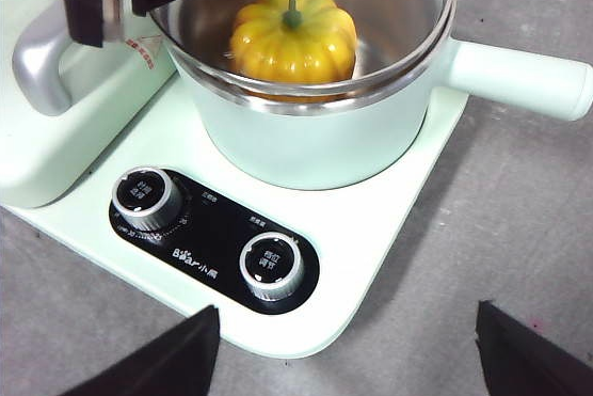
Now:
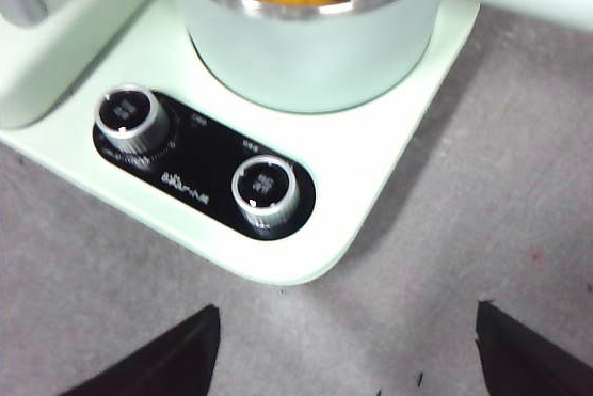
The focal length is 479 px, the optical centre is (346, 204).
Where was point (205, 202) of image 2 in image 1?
[213, 277]
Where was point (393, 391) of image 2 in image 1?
out of view
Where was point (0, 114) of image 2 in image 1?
[22, 194]
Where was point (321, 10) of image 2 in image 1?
[325, 105]
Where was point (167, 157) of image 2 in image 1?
[179, 233]
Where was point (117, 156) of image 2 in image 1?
[132, 233]
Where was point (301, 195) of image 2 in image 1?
[305, 271]
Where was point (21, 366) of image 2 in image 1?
out of view
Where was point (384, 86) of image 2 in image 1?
[383, 164]
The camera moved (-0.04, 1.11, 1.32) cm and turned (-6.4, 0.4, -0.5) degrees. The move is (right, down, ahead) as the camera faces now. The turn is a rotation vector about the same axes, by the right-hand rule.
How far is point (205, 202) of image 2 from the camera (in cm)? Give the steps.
Same point in image 1: (213, 277)
Lens distortion: small
With the camera's turn undone = (213, 277) rotated by (6.4, -0.4, 0.5) degrees = (210, 222)
Shift in y = 222 - 202 = 20 px
Pixels from centre = 222 - 204 = 18 px
Depth = (focal length * move down - pixels from centre * move ahead) / shift = (479 * 1.11 - 18 * 1.32) / 20 = (531.69 - 23.76) / 20 = 507.93 / 20 = 25.4 cm
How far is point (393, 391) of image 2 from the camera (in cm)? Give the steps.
Same point in image 1: out of view, so can't triangulate
Depth ≈ 28.4 cm
